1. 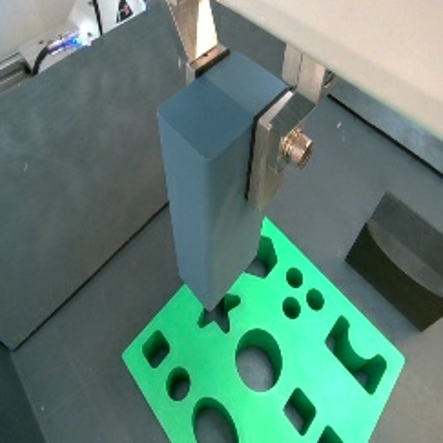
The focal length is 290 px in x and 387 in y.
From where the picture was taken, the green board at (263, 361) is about 360 mm away.
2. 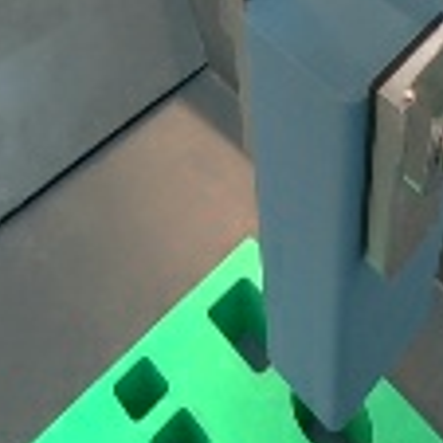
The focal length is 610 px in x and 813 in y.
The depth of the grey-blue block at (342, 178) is 120 mm.
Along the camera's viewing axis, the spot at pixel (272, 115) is 129 mm out.
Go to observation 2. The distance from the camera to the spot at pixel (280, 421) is 352 mm.
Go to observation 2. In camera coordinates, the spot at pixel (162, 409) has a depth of 364 mm.
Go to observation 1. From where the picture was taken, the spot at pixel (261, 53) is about 570 mm away.
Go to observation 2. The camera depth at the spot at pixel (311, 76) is 112 mm.
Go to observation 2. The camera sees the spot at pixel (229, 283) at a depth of 408 mm.
